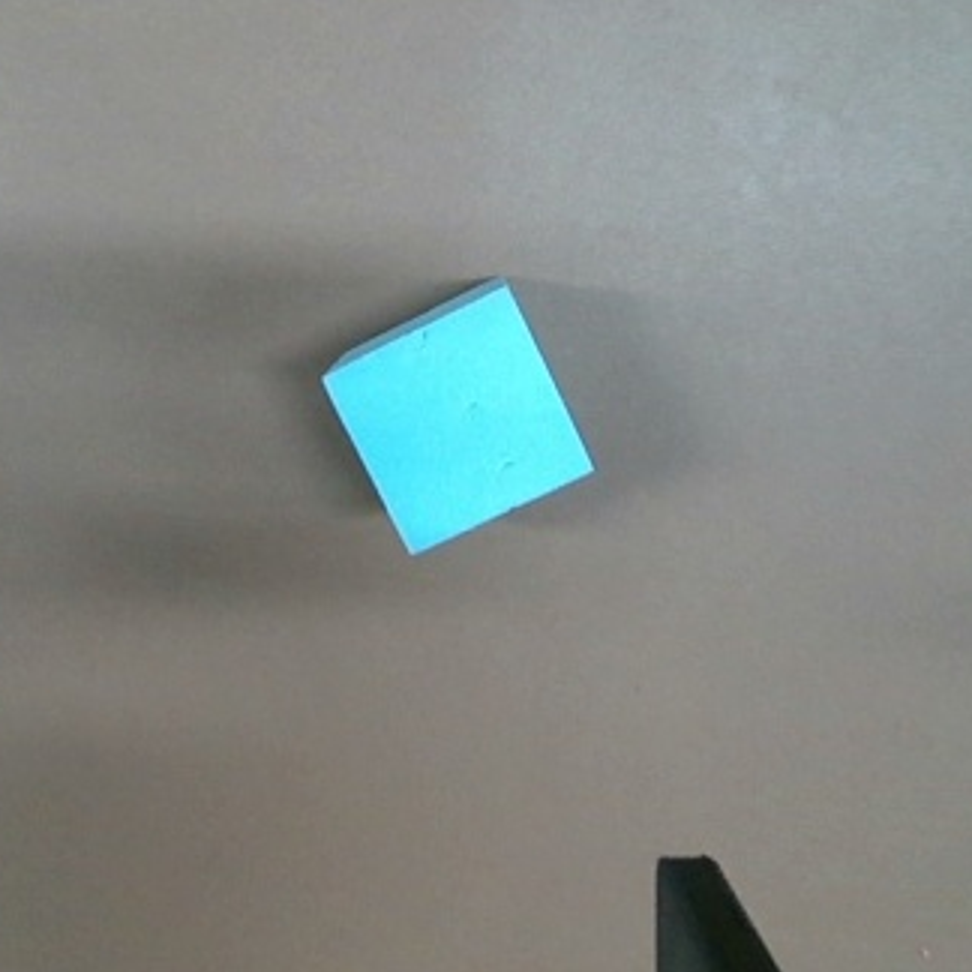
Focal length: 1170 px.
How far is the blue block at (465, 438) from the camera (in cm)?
33.5
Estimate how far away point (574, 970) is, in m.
0.431
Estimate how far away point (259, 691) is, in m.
0.419
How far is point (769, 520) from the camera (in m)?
0.390
